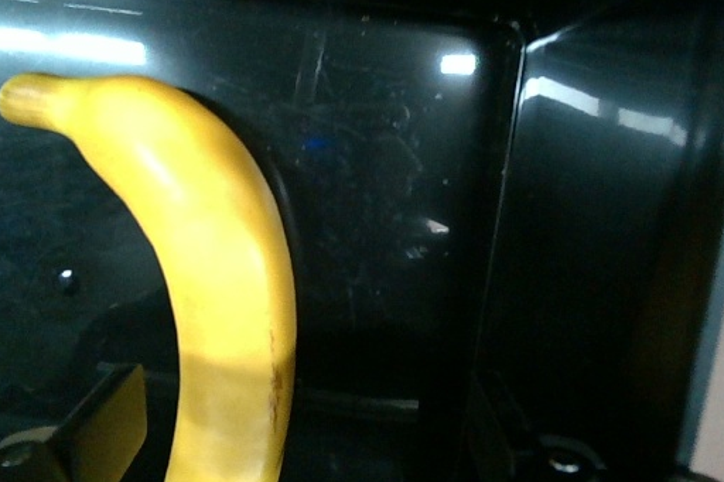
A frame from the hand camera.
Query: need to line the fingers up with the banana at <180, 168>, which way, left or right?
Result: left
